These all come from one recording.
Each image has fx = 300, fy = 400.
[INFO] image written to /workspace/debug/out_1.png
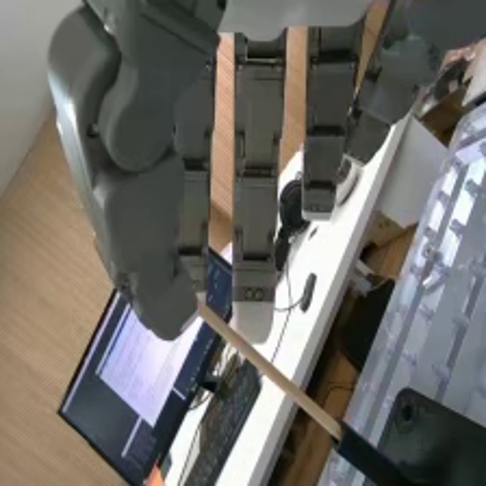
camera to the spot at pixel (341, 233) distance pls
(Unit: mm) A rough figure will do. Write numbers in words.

Five hundred seventy-nine millimetres.

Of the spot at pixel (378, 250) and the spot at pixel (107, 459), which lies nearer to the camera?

The spot at pixel (107, 459).

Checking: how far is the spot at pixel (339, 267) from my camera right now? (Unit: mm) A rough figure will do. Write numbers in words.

Five hundred twenty-five millimetres.

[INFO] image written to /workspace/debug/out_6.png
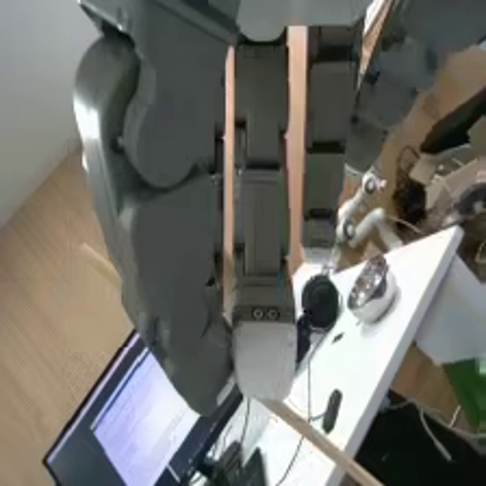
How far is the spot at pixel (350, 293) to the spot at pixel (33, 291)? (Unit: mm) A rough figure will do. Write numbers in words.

Two thousand five hundred seven millimetres.

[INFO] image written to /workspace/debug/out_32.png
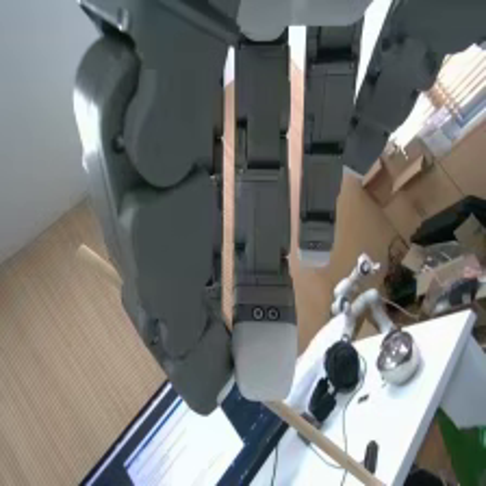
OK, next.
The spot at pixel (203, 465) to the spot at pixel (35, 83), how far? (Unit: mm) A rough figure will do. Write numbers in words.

One thousand five hundred eighty-nine millimetres.

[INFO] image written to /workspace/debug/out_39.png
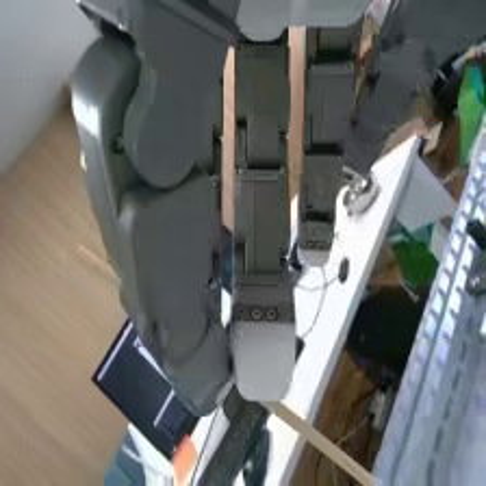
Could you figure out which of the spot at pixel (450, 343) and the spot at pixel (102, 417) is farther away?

The spot at pixel (102, 417).

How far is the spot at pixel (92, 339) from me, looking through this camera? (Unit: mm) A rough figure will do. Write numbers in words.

Two thousand two hundred ninety-four millimetres.

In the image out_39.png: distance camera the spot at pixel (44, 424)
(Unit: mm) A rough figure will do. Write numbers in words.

Two thousand one hundred sixteen millimetres.

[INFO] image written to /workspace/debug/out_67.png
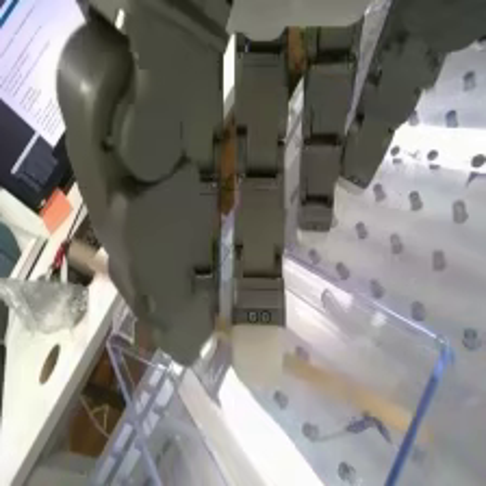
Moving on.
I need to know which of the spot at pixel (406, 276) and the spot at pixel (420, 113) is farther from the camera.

The spot at pixel (420, 113).

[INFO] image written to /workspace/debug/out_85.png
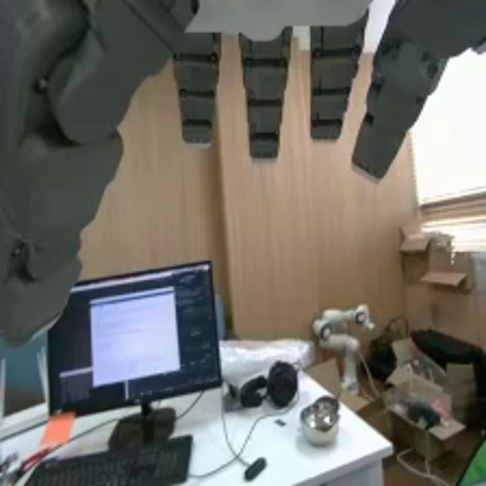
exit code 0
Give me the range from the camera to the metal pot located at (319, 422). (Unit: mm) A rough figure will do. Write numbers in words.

Eight hundred twenty-two millimetres.

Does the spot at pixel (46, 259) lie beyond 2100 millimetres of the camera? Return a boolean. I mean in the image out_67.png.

False

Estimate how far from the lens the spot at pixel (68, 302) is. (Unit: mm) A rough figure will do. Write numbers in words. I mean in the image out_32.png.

Two thousand three hundred seventy-three millimetres.

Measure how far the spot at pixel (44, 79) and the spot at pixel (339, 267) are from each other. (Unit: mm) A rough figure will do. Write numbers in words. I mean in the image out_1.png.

Two thousand five hundred nine millimetres.

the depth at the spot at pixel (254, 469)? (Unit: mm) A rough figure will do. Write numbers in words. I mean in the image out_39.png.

Six hundred four millimetres.

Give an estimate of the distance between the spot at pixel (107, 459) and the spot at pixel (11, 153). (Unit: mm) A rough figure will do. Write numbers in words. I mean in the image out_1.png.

Two thousand one hundred eighty-nine millimetres.

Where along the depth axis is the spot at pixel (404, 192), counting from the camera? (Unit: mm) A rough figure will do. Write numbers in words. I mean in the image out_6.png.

Two thousand seven hundred sixteen millimetres.

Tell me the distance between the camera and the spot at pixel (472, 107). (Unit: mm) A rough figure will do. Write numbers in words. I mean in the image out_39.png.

One thousand six hundred seventy-four millimetres.

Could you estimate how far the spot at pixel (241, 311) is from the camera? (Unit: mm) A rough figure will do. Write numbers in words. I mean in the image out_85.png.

Two thousand six hundred sixteen millimetres.

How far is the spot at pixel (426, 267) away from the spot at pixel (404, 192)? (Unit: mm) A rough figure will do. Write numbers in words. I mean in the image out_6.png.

Two thousand four hundred thirty-seven millimetres.

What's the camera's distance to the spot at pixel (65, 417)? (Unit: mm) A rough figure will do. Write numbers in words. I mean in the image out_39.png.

Two thousand one hundred fifty-eight millimetres.

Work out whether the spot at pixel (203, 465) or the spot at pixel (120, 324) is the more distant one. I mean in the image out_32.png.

The spot at pixel (120, 324).

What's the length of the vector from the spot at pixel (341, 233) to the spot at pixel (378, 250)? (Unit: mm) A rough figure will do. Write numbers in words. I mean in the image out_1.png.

One thousand four hundred ninety-three millimetres.

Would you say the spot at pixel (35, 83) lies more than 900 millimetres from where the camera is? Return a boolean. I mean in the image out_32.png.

True

